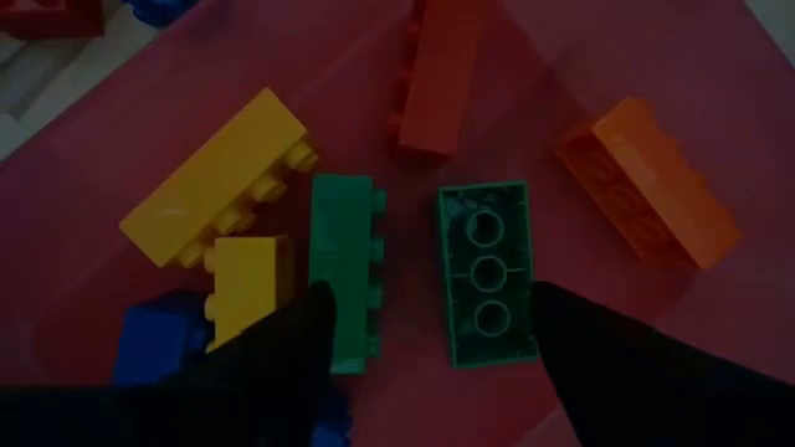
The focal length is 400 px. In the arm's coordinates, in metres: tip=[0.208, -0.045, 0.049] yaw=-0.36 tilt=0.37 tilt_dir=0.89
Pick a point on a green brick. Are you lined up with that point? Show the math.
Green brick: pixel (485, 210)
Going straight down, the gripper lands at: (408, 272)
Error right in the image ≈ 0.023 m
Error up in the image ≈ 0.025 m
Image right, in the arm's axes = (cos(yaw), sin(yaw)) = (cos(-0.36), sin(-0.36)) = (0.936, -0.352)
Image up, in the arm's axes = (-sin(yaw), cos(yaw)) = (0.352, 0.936)
Move = error right × image right + error up × image up = 0.023 × (0.936, -0.352) + 0.025 × (0.352, 0.936) = (0.030, 0.015) m
Target = tip + move = (0.208, -0.045) + (0.030, 0.015) = (0.238, -0.030) m
Distance to move = √(0.030² + 0.015²) = 0.034 m
Lined up (within 0.02 m)? 0.034 ≥ 0.02, so no
